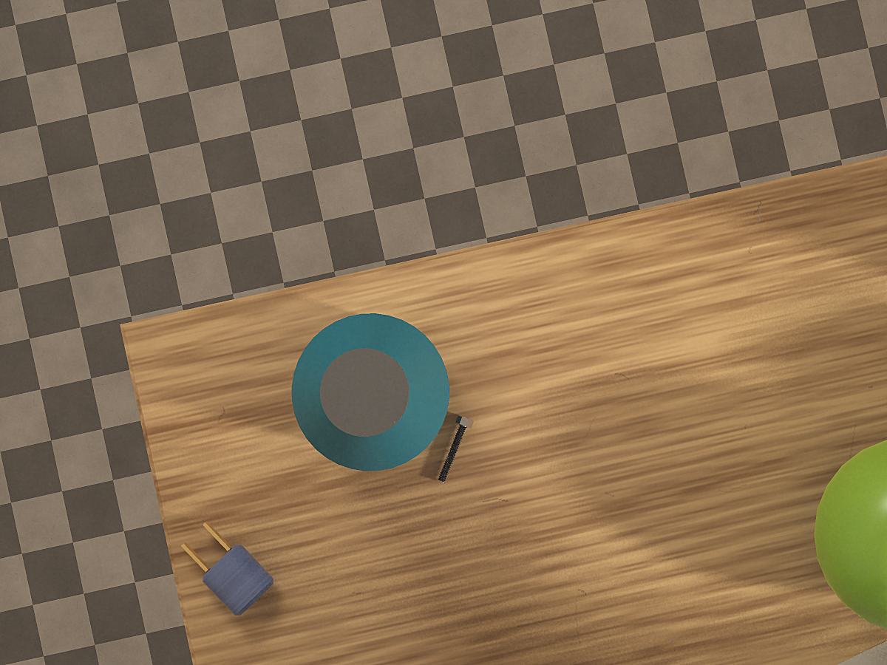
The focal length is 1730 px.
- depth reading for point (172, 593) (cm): 161.5
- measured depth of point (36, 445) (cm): 161.9
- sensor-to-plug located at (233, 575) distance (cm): 72.3
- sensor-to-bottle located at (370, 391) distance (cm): 58.5
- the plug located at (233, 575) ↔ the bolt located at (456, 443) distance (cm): 10.9
